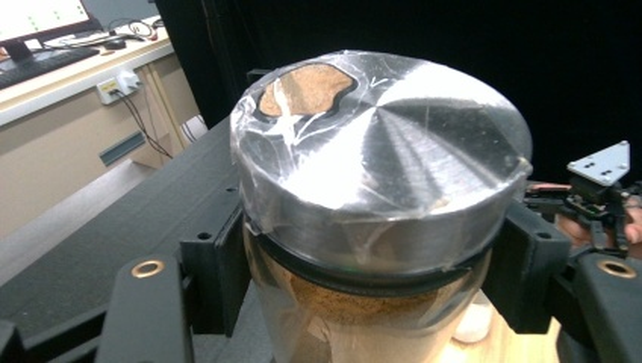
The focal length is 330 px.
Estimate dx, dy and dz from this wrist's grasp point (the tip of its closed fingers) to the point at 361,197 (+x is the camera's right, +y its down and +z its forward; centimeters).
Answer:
(-0.4, -0.4, -5.5)

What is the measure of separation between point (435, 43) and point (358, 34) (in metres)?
0.276

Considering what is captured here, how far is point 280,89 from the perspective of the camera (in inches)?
3.20

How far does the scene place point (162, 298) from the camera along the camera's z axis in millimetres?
62

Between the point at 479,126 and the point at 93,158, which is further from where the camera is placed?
the point at 93,158

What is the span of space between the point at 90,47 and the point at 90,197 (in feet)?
2.215

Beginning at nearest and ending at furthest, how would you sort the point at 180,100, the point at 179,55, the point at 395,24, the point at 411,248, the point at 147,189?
the point at 411,248
the point at 147,189
the point at 395,24
the point at 179,55
the point at 180,100

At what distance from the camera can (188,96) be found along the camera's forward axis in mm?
1651

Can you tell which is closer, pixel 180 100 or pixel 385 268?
pixel 385 268

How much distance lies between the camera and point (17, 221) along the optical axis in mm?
1161

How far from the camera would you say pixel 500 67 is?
954 mm

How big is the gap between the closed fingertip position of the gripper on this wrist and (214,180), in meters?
0.189

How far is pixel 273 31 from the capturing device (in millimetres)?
1354

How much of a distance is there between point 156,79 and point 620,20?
1.613m

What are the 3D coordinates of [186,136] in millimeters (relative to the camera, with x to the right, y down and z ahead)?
(-685, -230, 1693)

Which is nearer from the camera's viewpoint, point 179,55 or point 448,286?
point 448,286

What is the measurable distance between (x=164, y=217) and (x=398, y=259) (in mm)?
223

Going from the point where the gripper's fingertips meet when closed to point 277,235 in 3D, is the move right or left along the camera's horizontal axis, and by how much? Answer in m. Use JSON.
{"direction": "left", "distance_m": 0.019}

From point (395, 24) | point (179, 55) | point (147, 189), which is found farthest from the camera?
point (179, 55)

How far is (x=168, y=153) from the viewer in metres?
1.657

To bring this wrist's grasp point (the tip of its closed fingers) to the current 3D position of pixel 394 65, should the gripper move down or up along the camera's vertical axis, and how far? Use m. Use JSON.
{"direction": "up", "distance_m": 0.039}

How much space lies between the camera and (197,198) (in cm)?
25.6

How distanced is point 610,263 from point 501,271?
22 mm

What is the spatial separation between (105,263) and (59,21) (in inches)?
68.36

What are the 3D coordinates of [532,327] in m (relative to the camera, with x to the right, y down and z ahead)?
(0.053, 0.036, 0.081)

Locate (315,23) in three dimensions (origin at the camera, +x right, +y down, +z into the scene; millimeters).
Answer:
(-14, -591, 1223)

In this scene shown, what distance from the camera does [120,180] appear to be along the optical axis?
5.282ft
